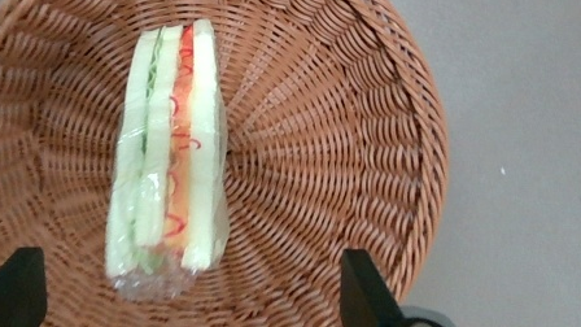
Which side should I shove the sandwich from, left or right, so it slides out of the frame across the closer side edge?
right
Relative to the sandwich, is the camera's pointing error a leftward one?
no
